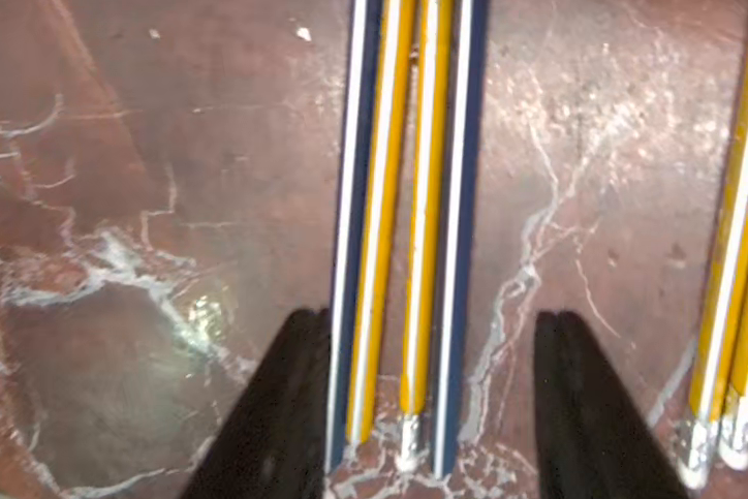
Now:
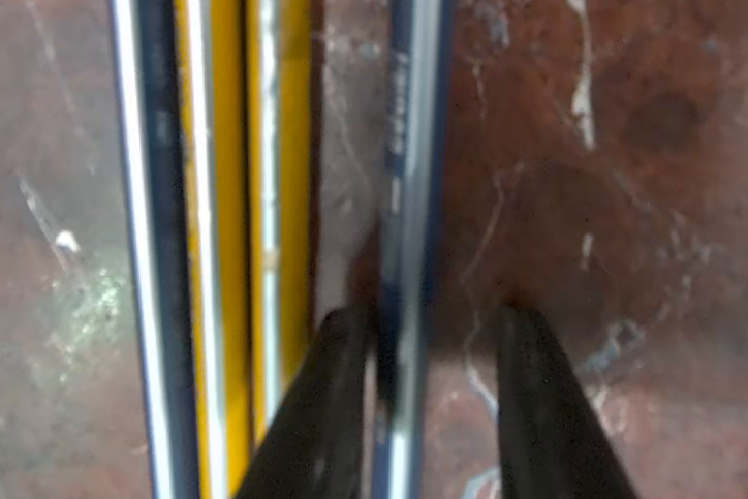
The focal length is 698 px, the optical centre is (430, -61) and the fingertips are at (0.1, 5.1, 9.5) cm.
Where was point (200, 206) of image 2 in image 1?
[391, 3]
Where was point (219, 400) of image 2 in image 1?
[385, 133]
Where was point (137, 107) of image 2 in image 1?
out of view
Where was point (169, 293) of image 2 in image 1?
[368, 61]
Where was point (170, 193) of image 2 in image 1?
out of view
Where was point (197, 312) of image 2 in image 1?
[382, 73]
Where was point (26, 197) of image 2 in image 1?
[286, 6]
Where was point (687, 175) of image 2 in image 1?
[664, 5]
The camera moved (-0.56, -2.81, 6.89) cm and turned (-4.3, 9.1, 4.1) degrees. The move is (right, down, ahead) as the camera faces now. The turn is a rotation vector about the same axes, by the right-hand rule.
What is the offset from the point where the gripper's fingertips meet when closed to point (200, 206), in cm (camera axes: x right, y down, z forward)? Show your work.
In image 1: (391, 3)
Lens distortion: small
With the camera's turn undone = (391, 3) rotated by (4.3, -9.1, -4.1) degrees = (281, -42)
Parallax in y = -42 - 206 = -248 px
Pixels from centre = -42 - (-61) = 19 px
Depth = (focal length * move down - pixels from centre * move ahead) / parallax = (698 * (-2.81) - 19 * 6.89) / (-248) = (-1961.38 - 130.91) / (-248) = -2092.29 / (-248) = 8.4 cm
Right of the camera: about -2.8 cm
Down from the camera: about 3.0 cm
From the fingertips = (right, down, depth) - fingertips = (-2.8, 3.0, 8.4) - (0.1, 5.1, 9.5) = (-2.9, -2.1, -1.1) cm
Between the fingers? no
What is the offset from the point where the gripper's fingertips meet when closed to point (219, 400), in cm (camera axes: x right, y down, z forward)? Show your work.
In image 1: (385, 133)
Lens distortion: small
With the camera's turn undone = (385, 133) rotated by (4.3, -9.1, -4.1) degrees = (286, 88)
Parallax in y = 88 - 400 = -312 px
Pixels from centre = 88 - (-61) = 149 px
Depth = (focal length * move down - pixels from centre * move ahead) / parallax = (698 * (-2.81) - 149 * 6.89) / (-312) = (-1961.38 - 1026.61) / (-312) = -2987.99 / (-312) = 9.6 cm
Right of the camera: about -2.9 cm
Down from the camera: about 5.9 cm
From the fingertips = (right, down, depth) - fingertips = (-2.9, 5.9, 9.6) - (0.1, 5.1, 9.5) = (-3.0, 0.8, 0.1) cm
Between the fingers? maybe
